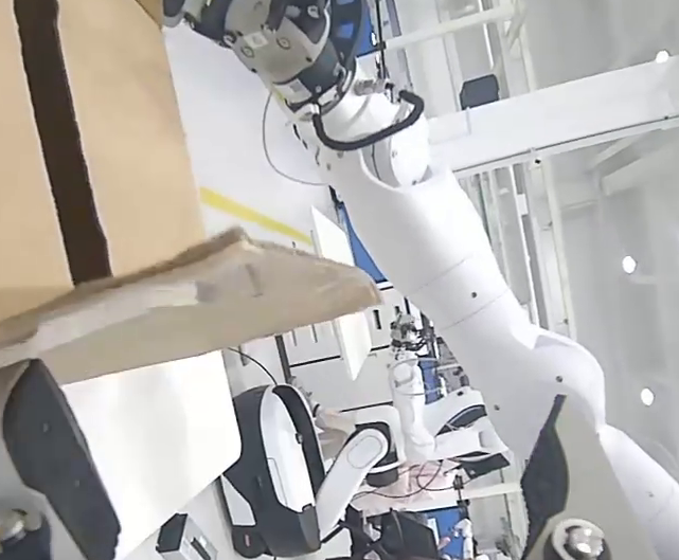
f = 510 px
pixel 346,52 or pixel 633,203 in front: pixel 346,52
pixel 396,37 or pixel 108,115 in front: pixel 108,115
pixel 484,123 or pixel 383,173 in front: pixel 383,173
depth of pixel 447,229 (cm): 47.8
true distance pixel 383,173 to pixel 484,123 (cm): 595.5
